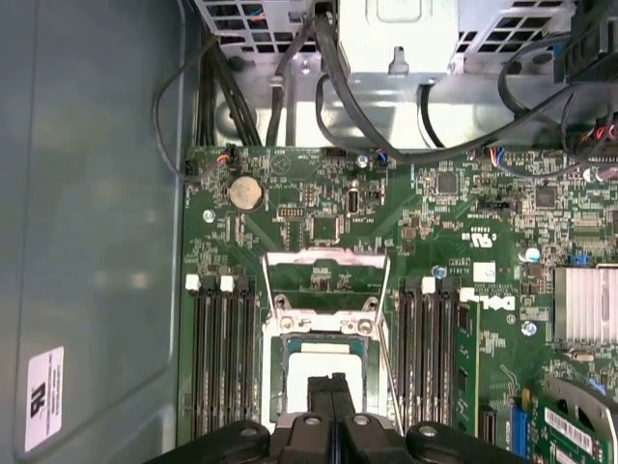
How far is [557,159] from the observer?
229 millimetres

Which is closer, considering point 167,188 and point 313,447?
point 313,447

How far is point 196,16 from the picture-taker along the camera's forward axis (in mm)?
249

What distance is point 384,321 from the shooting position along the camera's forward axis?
229 mm

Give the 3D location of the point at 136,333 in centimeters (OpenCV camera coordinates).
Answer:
(-8.5, 4.9, 19.0)

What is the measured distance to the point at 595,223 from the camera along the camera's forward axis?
0.226m

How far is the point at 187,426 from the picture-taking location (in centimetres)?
23.4

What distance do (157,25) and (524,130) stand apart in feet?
0.743

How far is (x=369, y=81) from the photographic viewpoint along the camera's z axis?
0.164 metres

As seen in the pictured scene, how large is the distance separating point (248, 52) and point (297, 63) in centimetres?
3.2

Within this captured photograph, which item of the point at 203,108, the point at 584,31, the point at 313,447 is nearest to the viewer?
the point at 313,447

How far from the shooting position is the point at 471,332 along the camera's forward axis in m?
0.202

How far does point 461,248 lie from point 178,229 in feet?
0.565

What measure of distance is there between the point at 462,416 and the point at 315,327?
0.310 feet

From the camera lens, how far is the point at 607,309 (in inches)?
8.45

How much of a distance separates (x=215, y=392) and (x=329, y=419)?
14.5cm

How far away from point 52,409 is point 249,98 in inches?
8.12

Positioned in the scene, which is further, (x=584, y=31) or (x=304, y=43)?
(x=304, y=43)

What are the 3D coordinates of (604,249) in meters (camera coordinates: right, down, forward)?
(0.177, 0.008, 0.225)

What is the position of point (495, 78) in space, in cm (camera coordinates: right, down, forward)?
(12.3, -10.2, 24.7)

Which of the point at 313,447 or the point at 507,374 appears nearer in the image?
the point at 313,447

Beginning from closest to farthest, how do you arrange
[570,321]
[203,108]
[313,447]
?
[313,447], [570,321], [203,108]

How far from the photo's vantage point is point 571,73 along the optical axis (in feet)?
0.585
